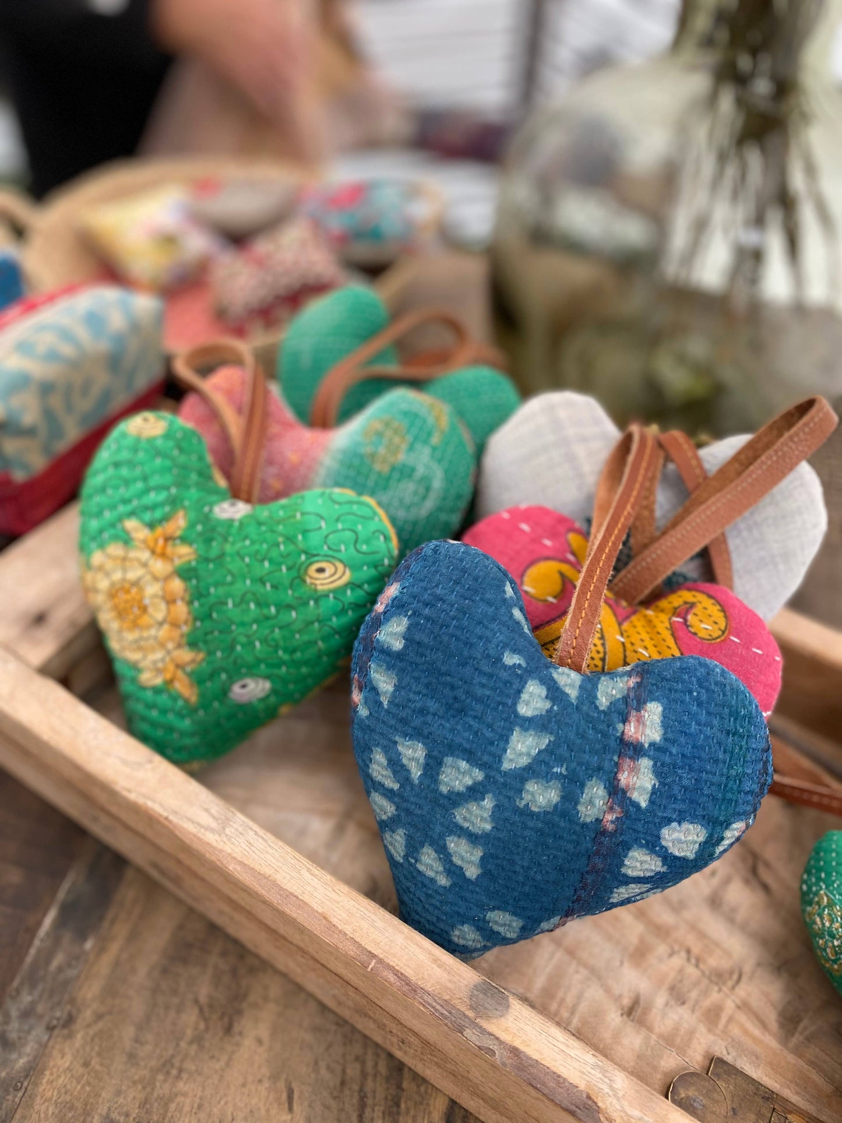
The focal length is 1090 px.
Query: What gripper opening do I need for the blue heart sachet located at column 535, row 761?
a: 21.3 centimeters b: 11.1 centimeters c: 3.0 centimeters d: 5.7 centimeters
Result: b
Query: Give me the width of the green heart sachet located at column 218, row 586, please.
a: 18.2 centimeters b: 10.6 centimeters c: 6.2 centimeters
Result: b
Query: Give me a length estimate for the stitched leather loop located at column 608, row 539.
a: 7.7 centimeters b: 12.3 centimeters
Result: a
